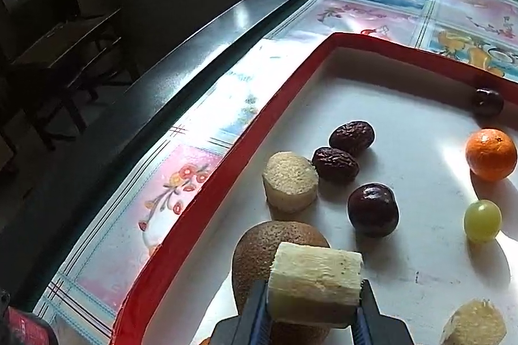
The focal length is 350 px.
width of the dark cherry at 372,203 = 2.7 centimetres
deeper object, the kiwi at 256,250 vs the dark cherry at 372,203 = The dark cherry
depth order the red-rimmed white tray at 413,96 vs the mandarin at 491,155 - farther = The red-rimmed white tray
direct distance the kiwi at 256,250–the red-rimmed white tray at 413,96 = 19.7 centimetres
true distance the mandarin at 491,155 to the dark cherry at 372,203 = 8.9 centimetres
